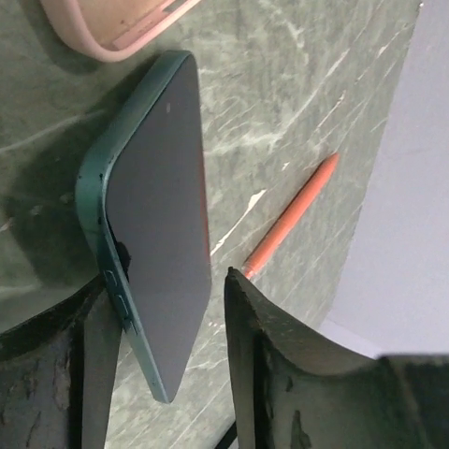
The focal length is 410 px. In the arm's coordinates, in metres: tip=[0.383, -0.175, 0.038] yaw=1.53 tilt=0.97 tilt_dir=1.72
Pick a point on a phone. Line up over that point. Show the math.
Phone: pixel (156, 215)
Where the gripper would land: (166, 269)
Offset right in the picture ≈ -0.003 m
Offset up in the picture ≈ 0.029 m
Picture right, in the arm's axes = (cos(yaw), sin(yaw)) = (cos(1.53), sin(1.53)) = (0.041, 0.999)
Picture up, in the arm's axes = (-sin(yaw), cos(yaw)) = (-0.999, 0.041)
Move = offset right × picture right + offset up × picture up = -0.003 × (0.041, 0.999) + 0.029 × (-0.999, 0.041) = (-0.029, -0.002) m
New position = tip + move = (0.383, -0.175) + (-0.029, -0.002) = (0.354, -0.177) m
Length of the move = √((-0.029)² + (-0.002)²) = 0.029 m
Lined up before moving (within 0.02 m)? 0.029 ≥ 0.02, so no
